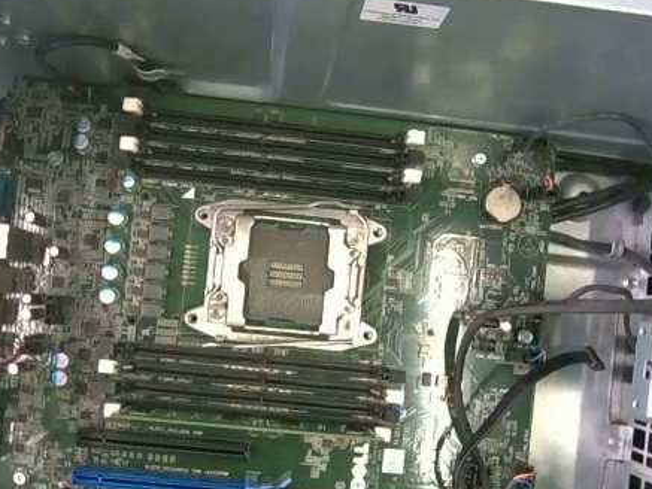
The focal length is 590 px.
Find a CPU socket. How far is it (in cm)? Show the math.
Position in the image: (288, 264)
Opposite edges: (207, 267), (363, 281)
Apparent size = √((363 - 207)² + (281 - 267)²) = 157 px
Real size ≈ 8.4 cm
Distance = focal length × real size / apparent size = 590 × 8.4 / 157 = 31.6 cm
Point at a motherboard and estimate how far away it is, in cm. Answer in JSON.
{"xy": [224, 284], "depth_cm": 31.1}
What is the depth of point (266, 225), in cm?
31.7
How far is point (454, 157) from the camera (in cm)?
32.5
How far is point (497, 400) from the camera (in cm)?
32.2
